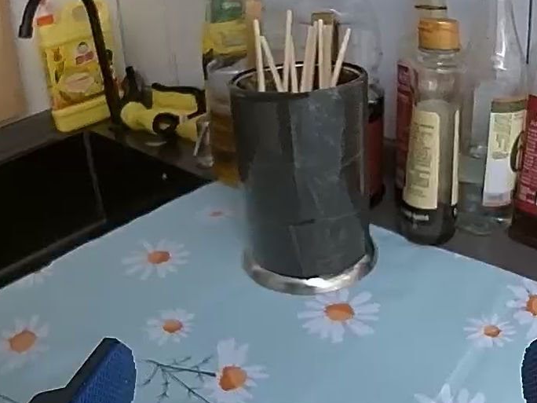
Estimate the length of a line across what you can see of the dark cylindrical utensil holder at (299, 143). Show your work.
Real size ≈ 9.2 cm
Edges: (242, 184), (362, 175)
Size in pixels = √((362 - 242)² + (184 - 175)²) = 120 px
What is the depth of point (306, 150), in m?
0.336
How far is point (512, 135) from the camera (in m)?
0.398
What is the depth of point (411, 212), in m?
0.431
